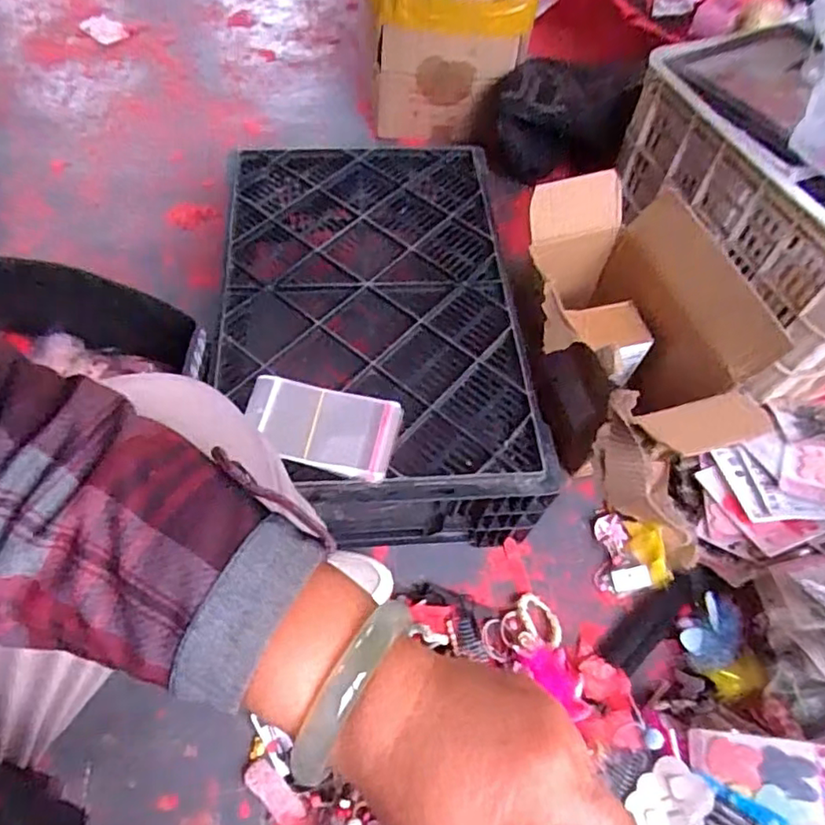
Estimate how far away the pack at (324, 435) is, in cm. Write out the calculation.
Edge pixels: (244, 412), (395, 445)
Physical size ≈ 16.8 cm
Apparent size = √((395 − 244)² + (445 − 412)²) = 155 px
Focal length ≈ 600 px
Distance = focal length × physical size / apparent size = 600 × 16.8 / 155 = 65.0 cm
